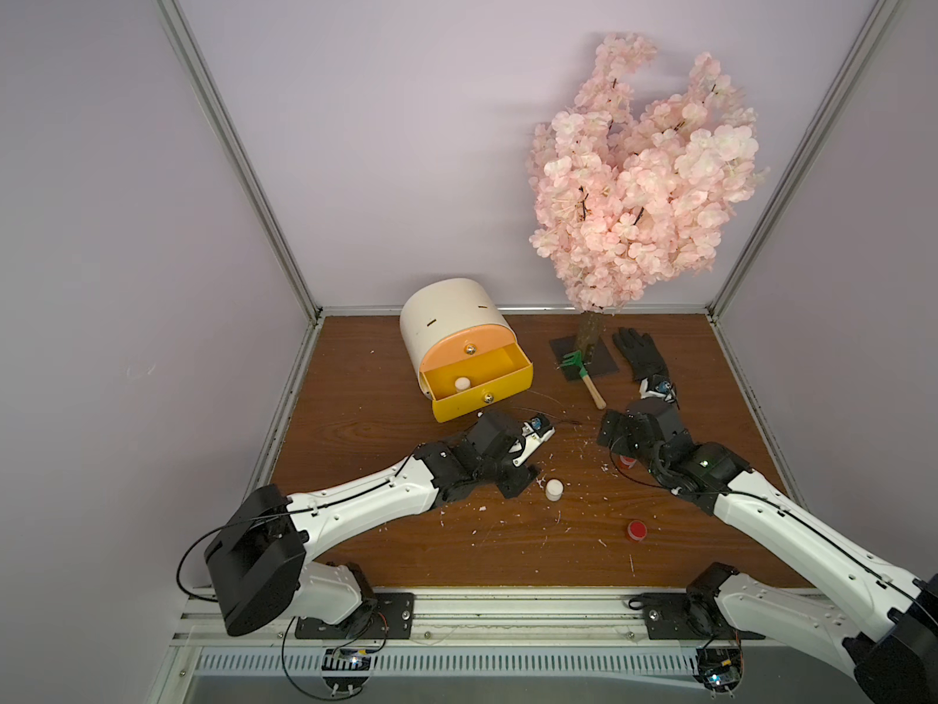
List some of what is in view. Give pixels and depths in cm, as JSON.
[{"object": "white paint can", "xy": [554, 488], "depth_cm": 86.6}, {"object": "black tree base plate", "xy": [600, 362], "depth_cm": 110.5}, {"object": "red paint can", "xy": [637, 529], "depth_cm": 81.4}]
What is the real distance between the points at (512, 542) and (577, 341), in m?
0.49
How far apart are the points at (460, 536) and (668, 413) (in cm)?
48.8
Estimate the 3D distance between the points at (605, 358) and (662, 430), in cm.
54.5
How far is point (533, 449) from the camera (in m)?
0.71
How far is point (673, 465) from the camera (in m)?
0.59
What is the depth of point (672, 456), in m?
0.59
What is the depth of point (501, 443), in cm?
62.2
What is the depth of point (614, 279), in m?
0.83
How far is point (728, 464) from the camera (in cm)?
54.6
